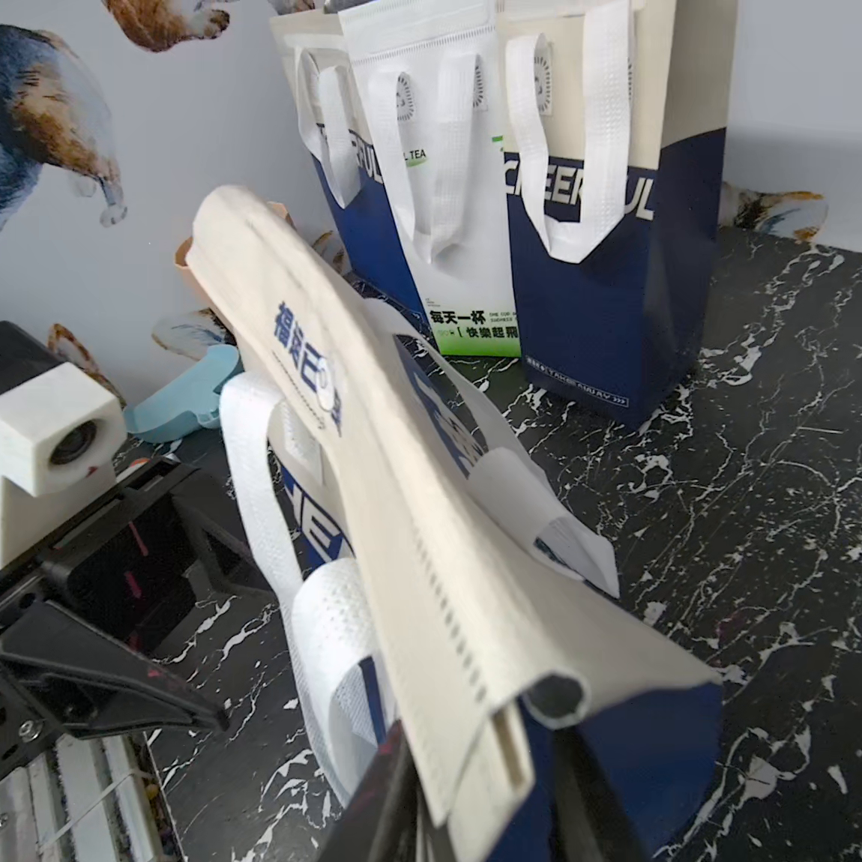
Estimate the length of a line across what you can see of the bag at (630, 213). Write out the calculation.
Real span ≈ 14.1 cm
Edge pixels: (508, 213), (716, 213)
Span in the image = 716 - 508 = 208 px
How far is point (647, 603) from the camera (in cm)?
32.1
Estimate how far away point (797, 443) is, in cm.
36.7
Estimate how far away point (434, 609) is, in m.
0.07
